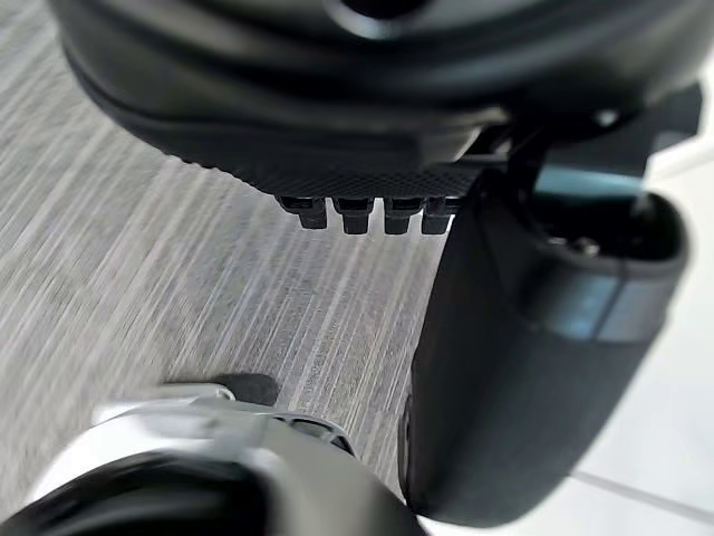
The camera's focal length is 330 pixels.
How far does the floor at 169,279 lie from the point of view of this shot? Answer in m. About 0.569 m from the camera.
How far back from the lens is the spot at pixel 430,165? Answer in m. That's 0.063 m.
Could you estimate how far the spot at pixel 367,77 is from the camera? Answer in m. 0.045 m, roughly.
